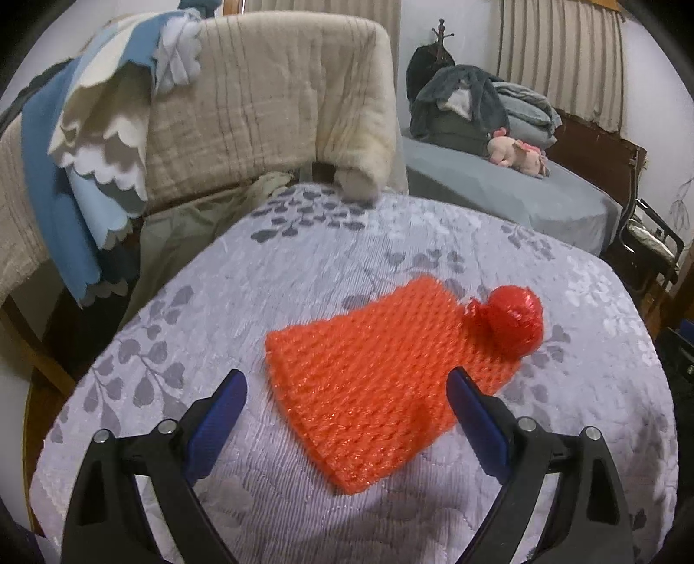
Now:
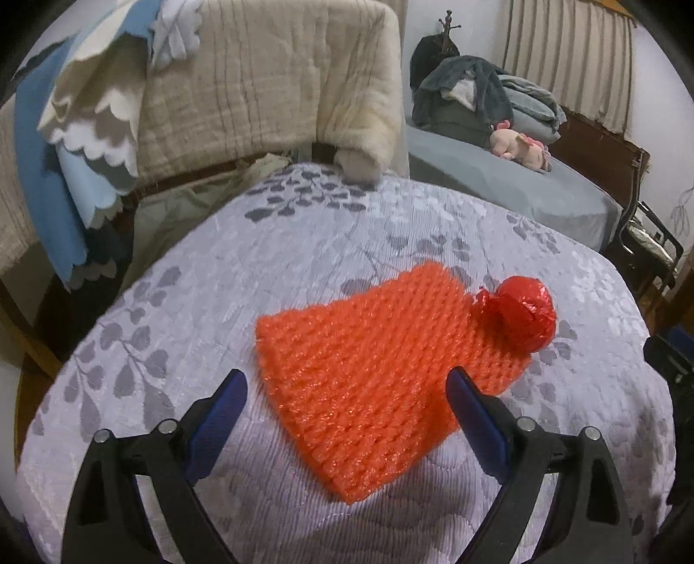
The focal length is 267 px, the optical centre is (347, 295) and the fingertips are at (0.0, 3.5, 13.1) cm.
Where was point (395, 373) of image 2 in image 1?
[391, 379]
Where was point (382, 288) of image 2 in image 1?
[379, 303]
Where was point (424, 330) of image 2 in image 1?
[418, 339]
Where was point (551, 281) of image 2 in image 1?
[545, 287]
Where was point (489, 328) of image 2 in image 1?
[480, 336]
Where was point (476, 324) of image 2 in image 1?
[467, 332]
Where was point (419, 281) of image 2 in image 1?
[414, 294]
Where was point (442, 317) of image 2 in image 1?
[434, 327]
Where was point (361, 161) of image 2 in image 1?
[359, 180]
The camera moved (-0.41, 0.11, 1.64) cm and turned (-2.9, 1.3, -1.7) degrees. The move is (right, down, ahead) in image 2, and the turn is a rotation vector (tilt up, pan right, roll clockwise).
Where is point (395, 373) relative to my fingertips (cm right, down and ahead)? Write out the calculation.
In image 1: (391, 379)
Lens distortion: small
Corrected for the turn = (391, 379) rotated by (2.9, -1.3, 1.7) degrees = (382, 365)
Disparity in x = 382 - 395 = -13 px
Pixels from centre = 382 - 347 = 35 px
Depth = (focal length × move right - pixels from centre × move ahead) / disparity = (267 × (-0.41) - 35 × 1.64) / (-13) = (-109.47 - 57.4) / (-13) = -166.87 / (-13) = 12.8 cm
Right of the camera ≈ 2.4 cm
Down from the camera ≈ 3.9 cm
Offset = (right, down, depth) - fingertips = (2.4, 3.9, 12.8) - (0.0, 3.5, 13.1) = (2.4, 0.4, -0.3) cm
Would closing now pinch that exact spot? maybe
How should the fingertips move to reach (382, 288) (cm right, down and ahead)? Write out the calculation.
In image 1: (379, 303)
Lens distortion: small
Corrected for the turn = (379, 303) rotated by (2.9, -1.3, 1.7) degrees = (373, 290)
Disparity in x = 373 - 382 = -9 px, too small to triangulate
Depth ≈ 15.5 cm
Right of the camera = (x - centre x) × depth / focal length = (382 - 347) × 15.5 / 267 = 2.0 cm
Down from the camera = (y - centre y) × depth / focal length = (288 - 295) × 15.5 / 267 = -0.4 cm
Offset = (right, down, depth) - fingertips = (2.0, -0.4, 15.5) - (0.0, 3.5, 13.1) = (2.0, -3.9, 2.4) cm
Would closing now pinch that exact spot? no
